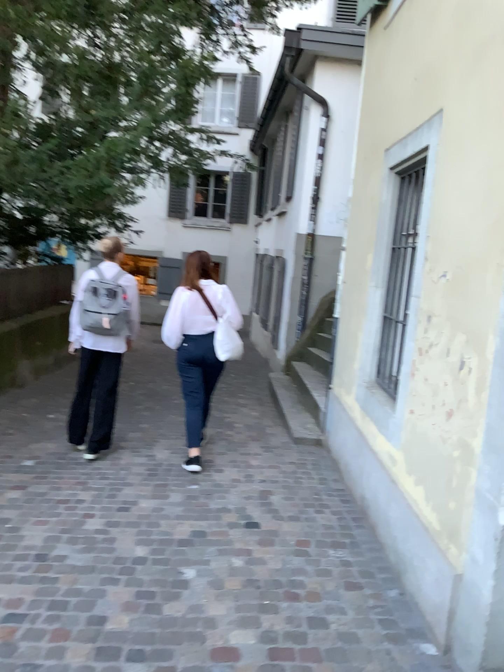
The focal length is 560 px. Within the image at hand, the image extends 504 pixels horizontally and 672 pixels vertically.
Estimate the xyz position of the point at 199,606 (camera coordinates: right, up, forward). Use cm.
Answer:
(-23, -121, 244)

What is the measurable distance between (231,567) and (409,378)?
4.25 feet

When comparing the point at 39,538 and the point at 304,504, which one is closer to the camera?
the point at 39,538

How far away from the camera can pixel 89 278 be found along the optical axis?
4184mm

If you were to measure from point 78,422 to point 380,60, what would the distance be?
351 centimetres

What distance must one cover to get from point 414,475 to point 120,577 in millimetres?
1478

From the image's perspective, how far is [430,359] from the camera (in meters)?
2.52

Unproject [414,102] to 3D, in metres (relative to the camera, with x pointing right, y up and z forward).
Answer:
(0.89, 1.23, 3.05)

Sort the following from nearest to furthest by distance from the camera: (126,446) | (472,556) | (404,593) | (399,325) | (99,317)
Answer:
(472,556) → (404,593) → (399,325) → (99,317) → (126,446)

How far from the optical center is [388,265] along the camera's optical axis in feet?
11.7

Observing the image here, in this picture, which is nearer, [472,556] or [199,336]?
[472,556]

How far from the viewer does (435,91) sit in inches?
106

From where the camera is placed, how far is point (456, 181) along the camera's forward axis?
7.77 feet

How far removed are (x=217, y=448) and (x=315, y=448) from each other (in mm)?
830

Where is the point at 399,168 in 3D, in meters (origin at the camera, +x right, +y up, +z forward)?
(0.88, 0.95, 3.31)

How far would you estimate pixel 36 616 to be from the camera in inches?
91.9

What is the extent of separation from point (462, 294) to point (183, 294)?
7.81ft

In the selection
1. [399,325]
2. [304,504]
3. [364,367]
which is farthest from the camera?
[364,367]

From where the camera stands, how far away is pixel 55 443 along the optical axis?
179 inches

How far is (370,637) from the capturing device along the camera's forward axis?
2.28m

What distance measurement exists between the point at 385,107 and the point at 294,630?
3.16 meters

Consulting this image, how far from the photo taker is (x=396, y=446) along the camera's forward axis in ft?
9.44

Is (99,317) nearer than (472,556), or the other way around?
(472,556)
